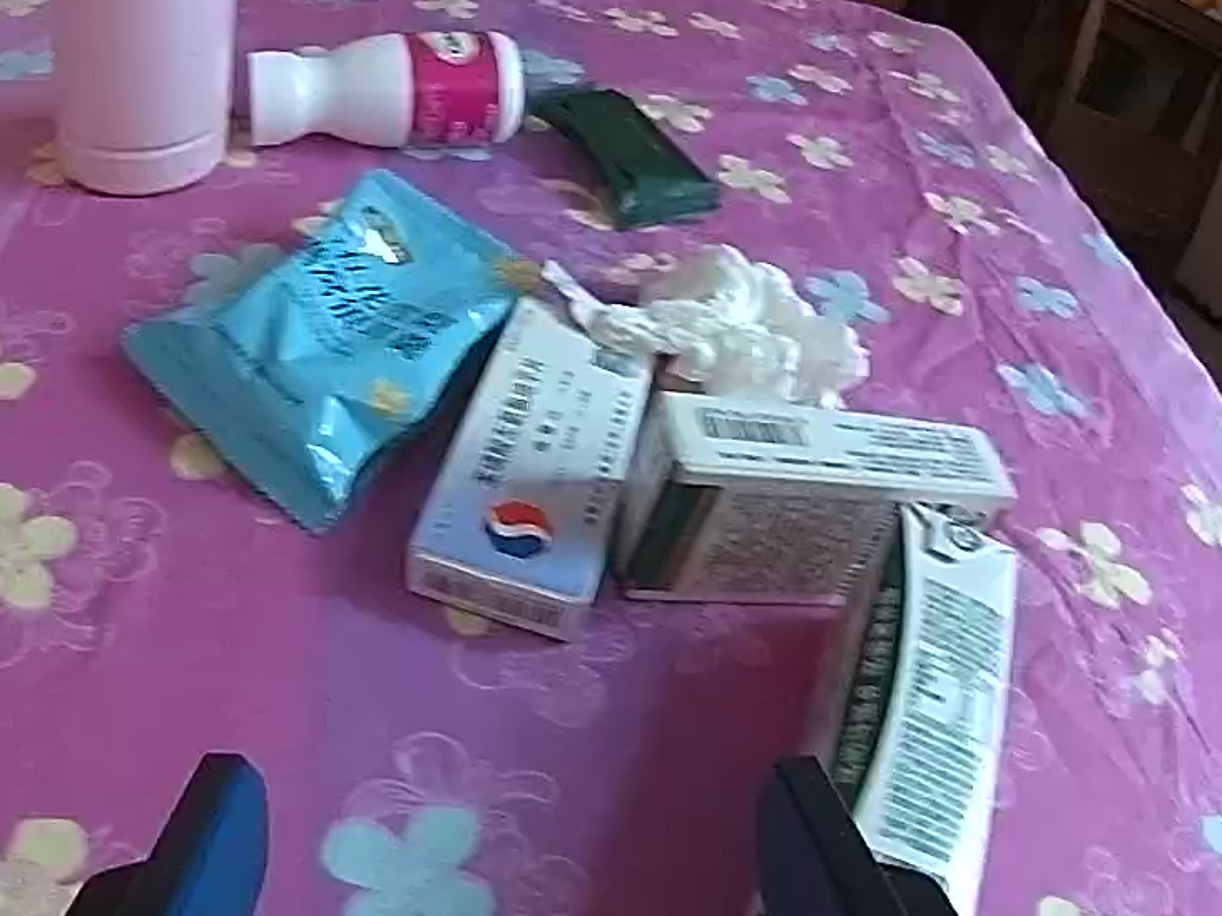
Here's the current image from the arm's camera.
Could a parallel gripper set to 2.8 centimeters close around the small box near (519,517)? no
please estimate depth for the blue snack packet 27.7 centimeters
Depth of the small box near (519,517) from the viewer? 26.1 centimeters
